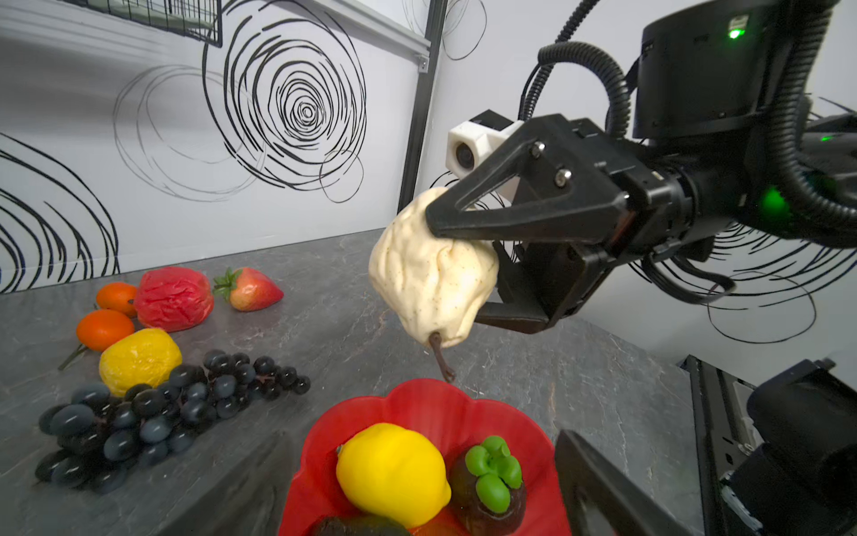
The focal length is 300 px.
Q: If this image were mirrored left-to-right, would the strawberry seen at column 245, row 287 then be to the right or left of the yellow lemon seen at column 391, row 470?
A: right
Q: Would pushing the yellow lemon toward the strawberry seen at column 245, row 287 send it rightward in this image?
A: no
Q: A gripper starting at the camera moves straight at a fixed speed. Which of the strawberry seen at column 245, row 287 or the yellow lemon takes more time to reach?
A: the strawberry
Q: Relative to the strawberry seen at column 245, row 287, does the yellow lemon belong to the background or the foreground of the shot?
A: the foreground
